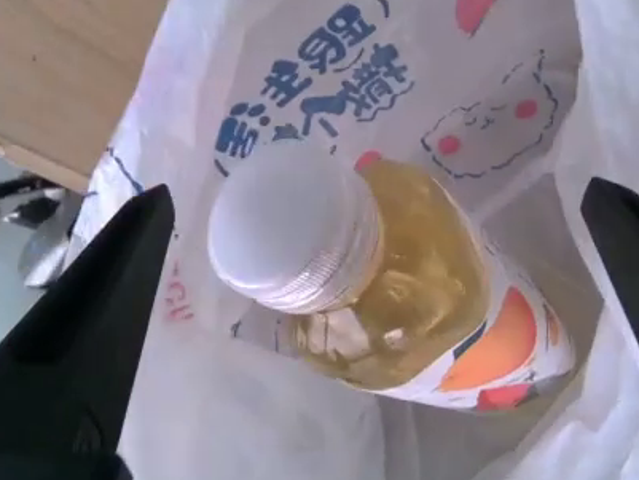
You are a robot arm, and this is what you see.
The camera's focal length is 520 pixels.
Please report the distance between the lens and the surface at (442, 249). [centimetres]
12.9
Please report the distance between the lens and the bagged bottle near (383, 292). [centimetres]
12.2
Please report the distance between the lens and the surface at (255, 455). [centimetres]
25.2
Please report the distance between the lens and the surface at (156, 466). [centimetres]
22.5
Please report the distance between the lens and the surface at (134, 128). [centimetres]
17.5
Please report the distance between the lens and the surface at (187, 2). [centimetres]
15.7
